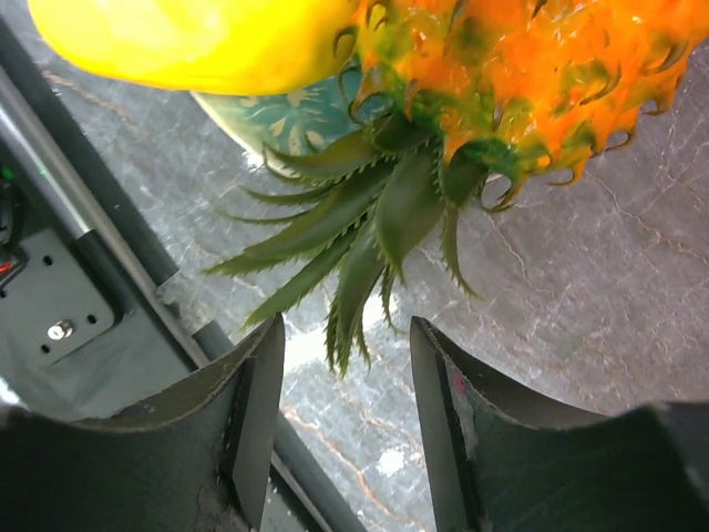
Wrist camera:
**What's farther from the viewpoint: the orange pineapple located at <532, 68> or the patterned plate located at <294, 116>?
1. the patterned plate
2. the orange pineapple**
1.

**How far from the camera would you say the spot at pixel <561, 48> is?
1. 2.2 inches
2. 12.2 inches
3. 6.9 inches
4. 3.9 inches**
4.

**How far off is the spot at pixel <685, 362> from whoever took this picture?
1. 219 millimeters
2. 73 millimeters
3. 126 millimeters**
1.

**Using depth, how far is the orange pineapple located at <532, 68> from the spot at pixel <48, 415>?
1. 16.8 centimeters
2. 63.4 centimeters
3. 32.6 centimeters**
3.

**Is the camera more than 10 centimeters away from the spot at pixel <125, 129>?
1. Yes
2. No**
1.

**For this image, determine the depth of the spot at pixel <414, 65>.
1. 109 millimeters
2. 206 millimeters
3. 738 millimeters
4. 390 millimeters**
1.

